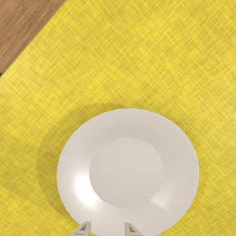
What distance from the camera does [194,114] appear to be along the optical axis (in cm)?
27.2

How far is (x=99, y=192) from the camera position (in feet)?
0.903

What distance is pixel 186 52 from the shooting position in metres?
0.263

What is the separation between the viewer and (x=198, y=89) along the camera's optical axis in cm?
26.9

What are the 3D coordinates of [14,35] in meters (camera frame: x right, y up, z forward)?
(-0.497, 0.384, 1.025)

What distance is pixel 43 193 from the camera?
0.905 feet

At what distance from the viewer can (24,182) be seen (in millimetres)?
273

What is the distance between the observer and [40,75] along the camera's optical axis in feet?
0.846

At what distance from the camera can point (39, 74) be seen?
10.14 inches

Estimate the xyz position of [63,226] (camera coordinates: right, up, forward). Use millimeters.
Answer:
(-79, -157, 283)

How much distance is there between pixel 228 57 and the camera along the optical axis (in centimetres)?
26.6

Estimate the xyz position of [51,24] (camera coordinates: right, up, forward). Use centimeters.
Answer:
(-7.8, 10.6, 25.2)
